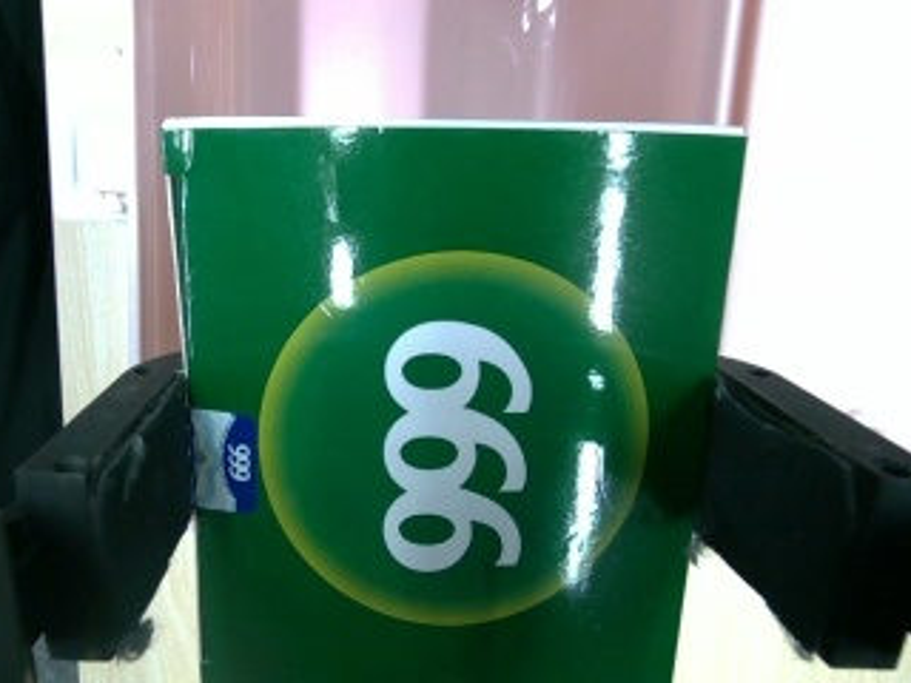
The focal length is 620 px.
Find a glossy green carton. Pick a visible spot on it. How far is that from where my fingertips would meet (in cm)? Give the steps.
Where the fingertips would meet: at (432, 377), depth ≈ 11.2 cm
Glossy green carton: at (454, 277), depth ≈ 8.1 cm
Forward = object depth − fingertip depth = 8.1 − 11.2 = -3.1 cm
Right of the fingertips ≈ 0.0 cm
Down from the fingertips ≈ -1.5 cm
Straight-line distance = √(forward² + right² + down²) = √((-3.1)² + 0.0² + (-1.5)²) = 3.4 cm
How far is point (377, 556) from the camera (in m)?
0.088
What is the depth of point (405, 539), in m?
0.087
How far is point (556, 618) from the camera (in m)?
0.090
